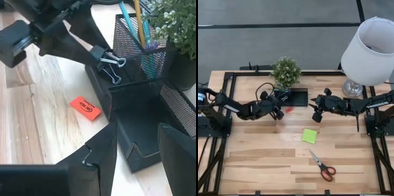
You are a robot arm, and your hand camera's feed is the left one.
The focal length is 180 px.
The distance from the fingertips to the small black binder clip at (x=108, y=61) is 19.5 centimetres.
